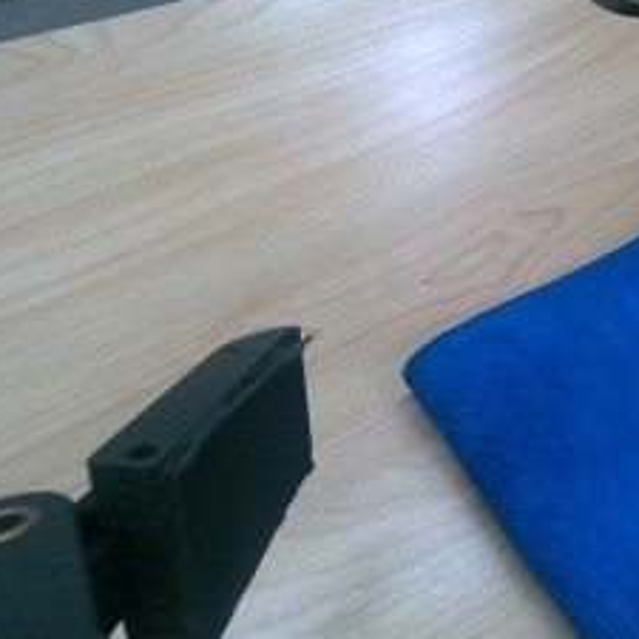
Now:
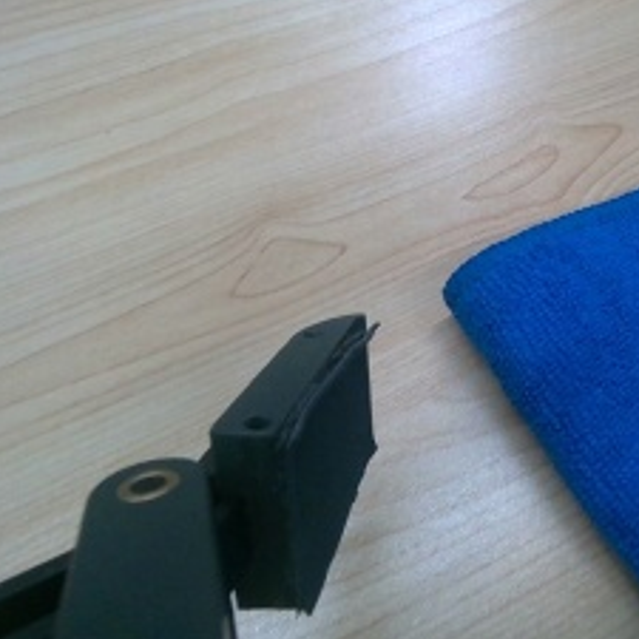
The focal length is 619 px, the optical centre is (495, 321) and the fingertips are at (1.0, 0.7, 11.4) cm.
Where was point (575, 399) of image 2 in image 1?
[513, 465]
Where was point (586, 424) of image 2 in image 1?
[523, 487]
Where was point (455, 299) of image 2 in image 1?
[412, 380]
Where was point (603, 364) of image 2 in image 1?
[539, 434]
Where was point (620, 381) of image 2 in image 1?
[555, 448]
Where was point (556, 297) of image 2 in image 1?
[497, 376]
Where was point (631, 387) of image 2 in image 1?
[565, 452]
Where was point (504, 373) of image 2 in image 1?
[454, 443]
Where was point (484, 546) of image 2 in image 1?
[440, 595]
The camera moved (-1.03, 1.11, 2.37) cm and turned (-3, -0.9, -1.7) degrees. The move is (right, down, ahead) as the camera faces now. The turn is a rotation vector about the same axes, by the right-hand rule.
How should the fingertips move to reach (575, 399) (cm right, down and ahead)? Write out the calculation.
Same point in image 1: (513, 465)
Lens distortion: small
With the camera's turn undone = (513, 465) rotated by (3, 0.9, 1.7) degrees = (519, 432)
Shift in x = 519 - 575 = -56 px
Pixels from centre = 519 - 495 = 24 px
Depth = (focal length × move right - pixels from centre × move ahead) / shift = (619 × (-1.03) - 24 × 2.37) / (-56) = (-637.57 - 56.88) / (-56) = -694.45 / (-56) = 12.4 cm
Right of the camera = (x - centre x) × depth / focal length = (575 - 495) × 12.4 / 619 = 1.6 cm
Down from the camera = (y - centre y) × depth / focal length = (399 - 321) × 12.4 / 619 = 1.6 cm
From the fingertips = (right, down, depth) - fingertips = (1.6, 1.6, 12.4) - (1.0, 0.7, 11.4) = (0.6, 0.9, 1.0) cm
Would closing now pinch that exact spot? maybe
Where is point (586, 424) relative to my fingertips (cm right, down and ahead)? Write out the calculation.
Same point in image 1: (523, 487)
Lens distortion: small
With the camera's turn undone = (523, 487) rotated by (3, 0.9, 1.7) degrees = (528, 454)
Shift in x = 528 - 586 = -58 px
Pixels from centre = 528 - 495 = 33 px
Depth = (focal length × move right - pixels from centre × move ahead) / shift = (619 × (-1.03) - 33 × 2.37) / (-58) = (-637.57 - 78.21) / (-58) = -715.78 / (-58) = 12.3 cm
Right of the camera = (x - centre x) × depth / focal length = (586 - 495) × 12.3 / 619 = 1.8 cm
Down from the camera = (y - centre y) × depth / focal length = (424 - 321) × 12.3 / 619 = 2.0 cm
From the fingertips = (right, down, depth) - fingertips = (1.8, 2.0, 12.3) - (1.0, 0.7, 11.4) = (0.8, 1.3, 0.9) cm
Would closing now pinch that exact spot? maybe
